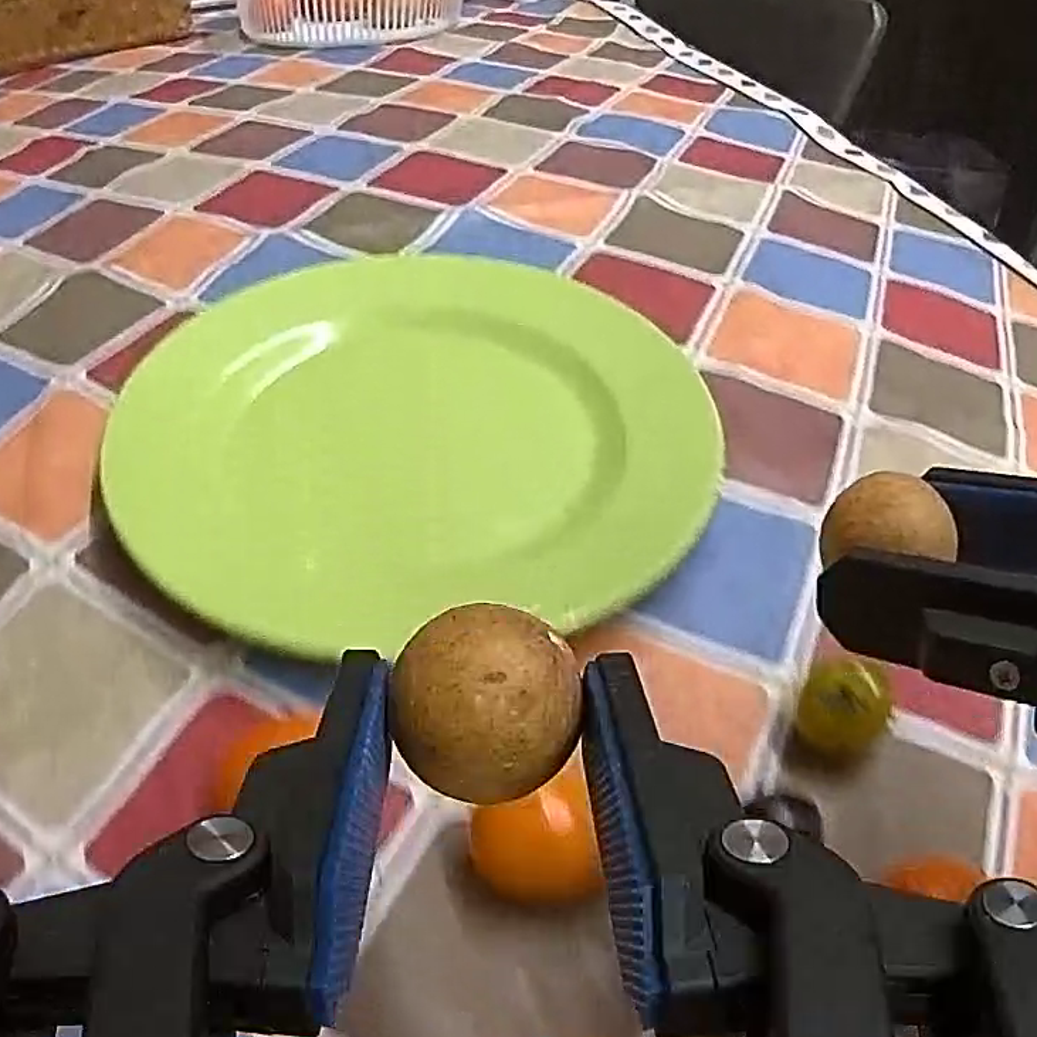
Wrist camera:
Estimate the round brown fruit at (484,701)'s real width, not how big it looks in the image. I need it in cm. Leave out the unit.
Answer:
2.5
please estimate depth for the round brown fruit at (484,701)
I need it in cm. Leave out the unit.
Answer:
10.6
